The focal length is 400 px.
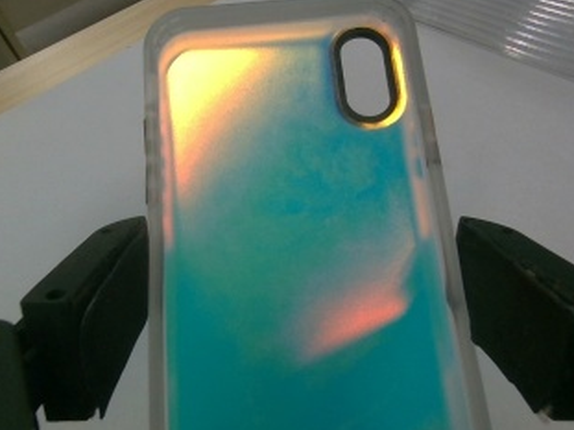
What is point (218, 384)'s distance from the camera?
3.01 inches

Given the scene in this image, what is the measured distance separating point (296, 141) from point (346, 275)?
3.0 centimetres

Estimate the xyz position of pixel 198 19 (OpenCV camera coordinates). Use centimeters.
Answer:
(-2.0, -4.4, 8.7)

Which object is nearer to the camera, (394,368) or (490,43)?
(394,368)

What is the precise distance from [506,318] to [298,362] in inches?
1.54

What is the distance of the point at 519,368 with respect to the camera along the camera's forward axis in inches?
2.87

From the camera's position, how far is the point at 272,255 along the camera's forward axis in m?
0.082

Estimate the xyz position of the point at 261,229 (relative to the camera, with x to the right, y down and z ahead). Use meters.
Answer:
(-0.005, 0.003, 0.082)

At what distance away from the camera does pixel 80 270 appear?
0.068 meters

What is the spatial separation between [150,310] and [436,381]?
0.191 ft

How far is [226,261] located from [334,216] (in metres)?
0.024

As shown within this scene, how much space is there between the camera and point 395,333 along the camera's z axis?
0.079m

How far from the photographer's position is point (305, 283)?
8.1 cm

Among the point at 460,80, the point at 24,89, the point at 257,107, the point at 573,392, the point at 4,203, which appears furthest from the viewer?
the point at 24,89

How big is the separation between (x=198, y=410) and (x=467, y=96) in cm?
24.6

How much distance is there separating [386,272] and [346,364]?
20mm

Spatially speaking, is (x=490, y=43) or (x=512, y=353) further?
(x=490, y=43)

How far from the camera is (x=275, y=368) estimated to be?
0.254ft

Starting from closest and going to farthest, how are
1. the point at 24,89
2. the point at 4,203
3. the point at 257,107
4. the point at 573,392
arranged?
the point at 573,392, the point at 257,107, the point at 4,203, the point at 24,89

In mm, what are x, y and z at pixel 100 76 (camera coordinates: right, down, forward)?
(-136, -101, 282)

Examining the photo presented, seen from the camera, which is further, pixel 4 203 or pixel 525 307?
pixel 4 203

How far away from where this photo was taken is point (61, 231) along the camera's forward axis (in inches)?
8.12

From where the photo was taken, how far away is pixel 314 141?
85 mm
